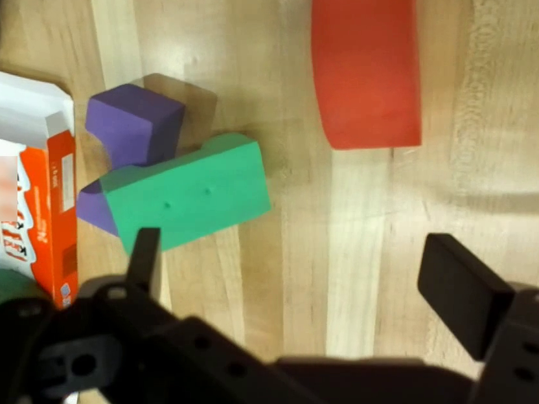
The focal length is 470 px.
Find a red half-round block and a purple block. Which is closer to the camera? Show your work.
Red half-round block: at (365, 59), depth ≈ 17.8 cm
Purple block: at (133, 123), depth ≈ 23.3 cm
Compare the depths: 17.8 < 23.3
Answer: red half-round block
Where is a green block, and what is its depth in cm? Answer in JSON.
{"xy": [192, 196], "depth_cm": 21.7}
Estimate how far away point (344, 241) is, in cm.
25.4
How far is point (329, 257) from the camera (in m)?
0.261
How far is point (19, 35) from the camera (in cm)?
29.4
